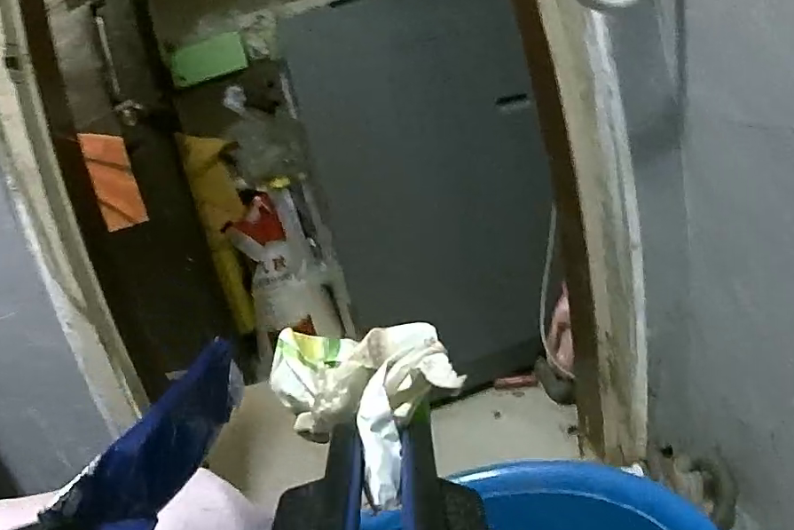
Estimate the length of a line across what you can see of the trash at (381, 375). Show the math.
Actual size ≈ 4.3 cm
Edges: (317, 440), (431, 325)
Apparent size = √((431 − 317)² + (440 − 325)²) = 162 px
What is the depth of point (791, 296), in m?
0.50
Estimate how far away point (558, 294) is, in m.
1.10
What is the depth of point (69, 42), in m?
1.18
